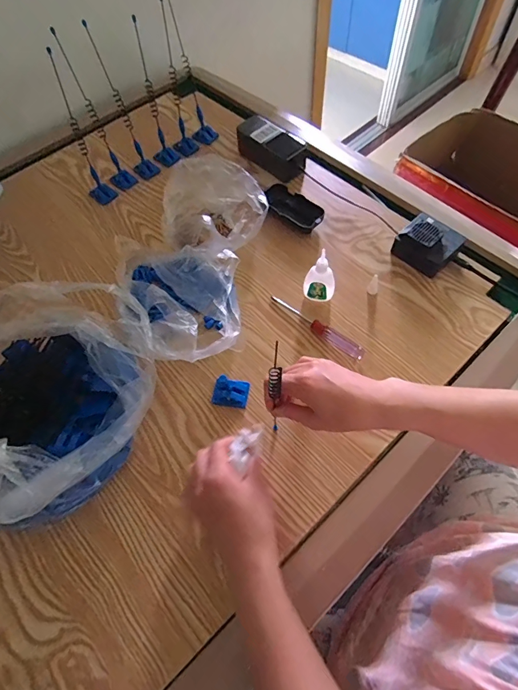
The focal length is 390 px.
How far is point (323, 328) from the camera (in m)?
0.532
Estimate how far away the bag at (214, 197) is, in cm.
62.1
